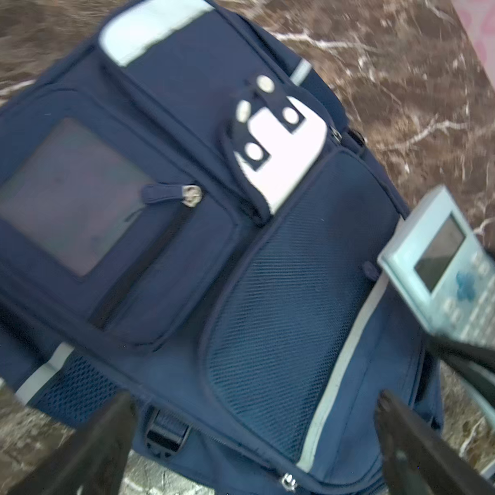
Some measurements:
- To place the silver zipper slider at (288,478) at the metal zip slider at (156,193), would a person move it down or up in the picture?
- up
- Imagine someone sliding the calculator over to the silver zipper slider at (288,478). Right or left, in the image?
- left
- Which side of the image would the metal zip slider at (156,193) move toward on its way to the silver zipper slider at (288,478), the left or the right?
- right
- To get the silver zipper slider at (288,478) onto the calculator, is the required image direction down or up?
- up
